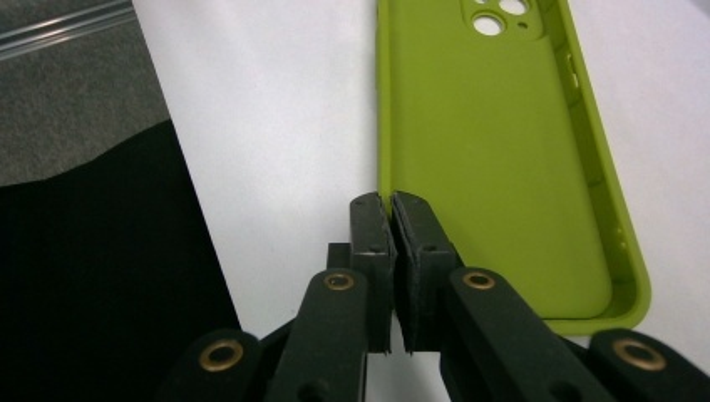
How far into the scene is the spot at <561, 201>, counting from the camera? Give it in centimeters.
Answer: 11.0 centimeters.
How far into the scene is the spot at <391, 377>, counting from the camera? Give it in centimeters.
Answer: 10.3 centimeters.
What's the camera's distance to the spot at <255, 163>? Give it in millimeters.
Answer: 128 millimeters.
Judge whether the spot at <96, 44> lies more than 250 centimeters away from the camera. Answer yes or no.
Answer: No.
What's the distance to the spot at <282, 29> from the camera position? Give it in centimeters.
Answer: 15.3 centimeters.
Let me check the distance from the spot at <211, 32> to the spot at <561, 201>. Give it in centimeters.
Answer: 14.7 centimeters.
